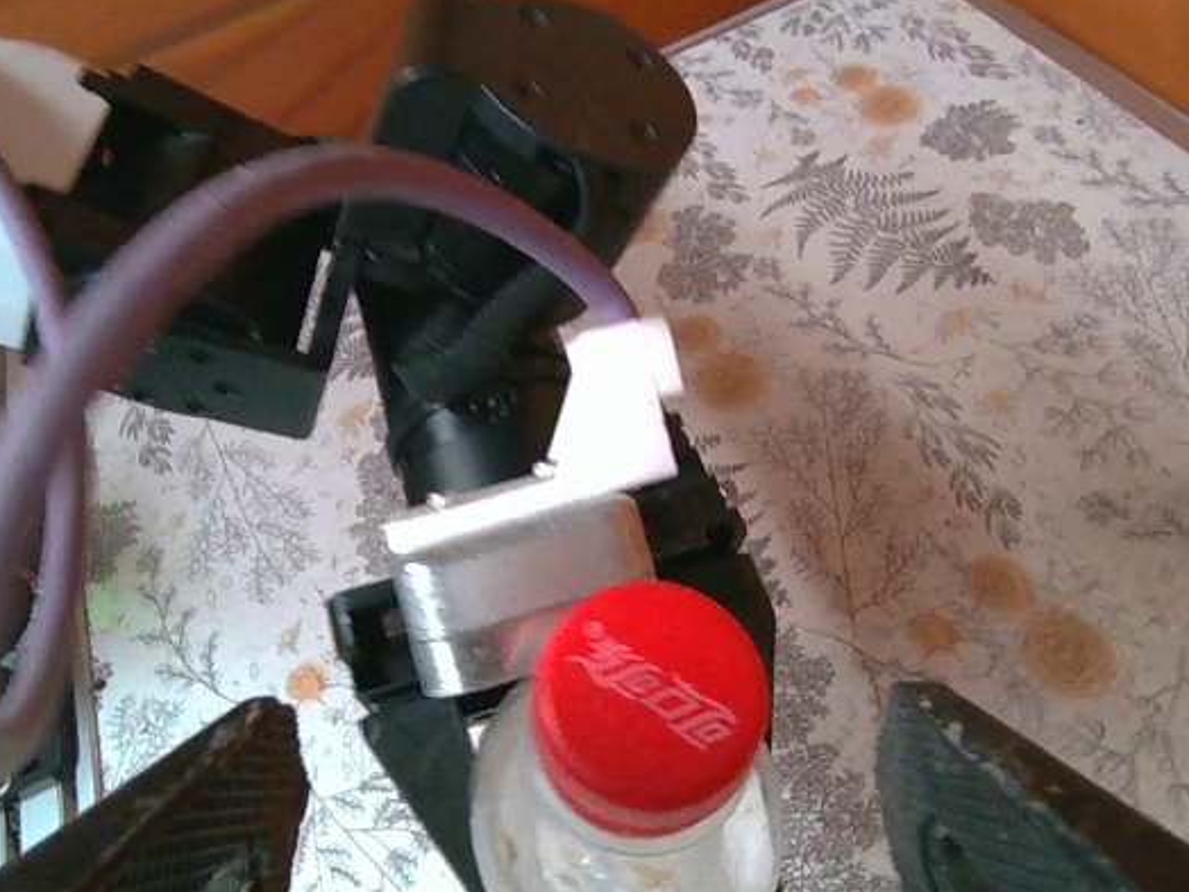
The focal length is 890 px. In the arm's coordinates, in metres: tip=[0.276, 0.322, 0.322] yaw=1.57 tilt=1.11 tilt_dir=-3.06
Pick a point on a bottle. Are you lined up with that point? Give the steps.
Bottle: at (625, 784)
Spot straight below the gripper: (603, 750)
Gap right in the picture ≈ 0.002 m
Gap up in the picture ≈ -0.004 m
Picture right, in the arm's axes = (cos(yaw), sin(yaw)) = (cos(1.57), sin(1.57)) = (0.001, 1.000)
Picture up, in the arm's axes = (-sin(yaw), cos(yaw)) = (-1.000, 0.001)
Move = gap right × picture right + gap up × picture up = 0.002 × (0.001, 1.000) + (-0.004) × (-1.000, 0.001) = (0.004, 0.002) m
New position = tip + move = (0.276, 0.322) + (0.004, 0.002) = (0.280, 0.324) m
Distance to move = √(0.004² + 0.002²) = 0.004 m
Lined up (within 0.02 m)? 0.004 < 0.02, so yes
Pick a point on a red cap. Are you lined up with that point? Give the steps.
Red cap: at (650, 693)
Spot straight below the gripper: (603, 750)
Gap right in the picture ≈ 0.005 m
Gap up in the picture ≈ 0.006 m
Picture right, in the arm's axes = (cos(yaw), sin(yaw)) = (cos(1.57), sin(1.57)) = (0.001, 1.000)
Picture up, in the arm's axes = (-sin(yaw), cos(yaw)) = (-1.000, 0.001)
Move = gap right × picture right + gap up × picture up = 0.005 × (0.001, 1.000) + 0.006 × (-1.000, 0.001) = (-0.006, 0.005) m
New position = tip + move = (0.276, 0.322) + (-0.006, 0.005) = (0.270, 0.327) m
Distance to move = √((-0.006)² + 0.005²) = 0.008 m
Lined up (within 0.02 m)? 0.008 < 0.02, so yes
